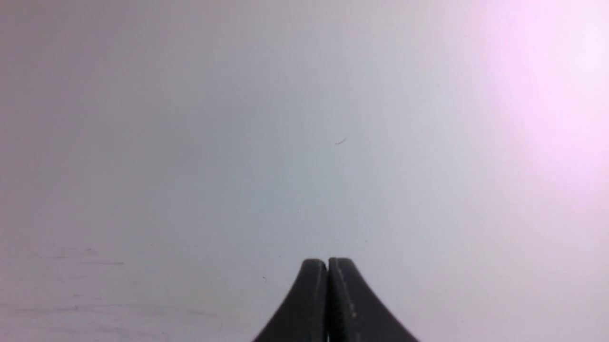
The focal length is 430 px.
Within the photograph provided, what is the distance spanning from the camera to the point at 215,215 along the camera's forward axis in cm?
91.0

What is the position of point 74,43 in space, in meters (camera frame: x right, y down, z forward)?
(-0.525, -0.299, 0.954)

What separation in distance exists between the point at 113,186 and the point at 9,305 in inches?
16.47

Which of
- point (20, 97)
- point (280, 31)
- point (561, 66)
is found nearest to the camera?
point (561, 66)

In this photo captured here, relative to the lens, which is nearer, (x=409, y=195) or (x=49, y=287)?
(x=409, y=195)

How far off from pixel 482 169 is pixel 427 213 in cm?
12.3

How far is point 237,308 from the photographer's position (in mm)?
920

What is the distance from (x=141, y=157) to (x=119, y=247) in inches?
8.31

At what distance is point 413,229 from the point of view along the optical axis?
0.805 m

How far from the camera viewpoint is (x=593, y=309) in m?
0.740

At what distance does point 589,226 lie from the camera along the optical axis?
0.731 m

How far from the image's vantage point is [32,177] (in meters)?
1.000

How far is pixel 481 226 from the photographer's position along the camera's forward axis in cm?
77.4

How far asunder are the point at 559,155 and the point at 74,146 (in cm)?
98.1

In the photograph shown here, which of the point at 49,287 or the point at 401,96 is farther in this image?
the point at 49,287

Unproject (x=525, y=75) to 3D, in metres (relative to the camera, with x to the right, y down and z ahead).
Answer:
(0.360, -0.177, 0.738)

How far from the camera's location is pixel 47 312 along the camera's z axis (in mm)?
1022

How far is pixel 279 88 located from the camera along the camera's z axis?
0.849m

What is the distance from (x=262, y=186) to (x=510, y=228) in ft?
1.543

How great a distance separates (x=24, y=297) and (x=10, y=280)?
0.054 metres

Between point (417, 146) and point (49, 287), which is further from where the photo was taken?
point (49, 287)

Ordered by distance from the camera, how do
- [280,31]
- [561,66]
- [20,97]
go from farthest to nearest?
1. [20,97]
2. [280,31]
3. [561,66]

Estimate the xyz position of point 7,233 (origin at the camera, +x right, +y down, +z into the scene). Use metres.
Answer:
(-0.725, 0.129, 1.023)
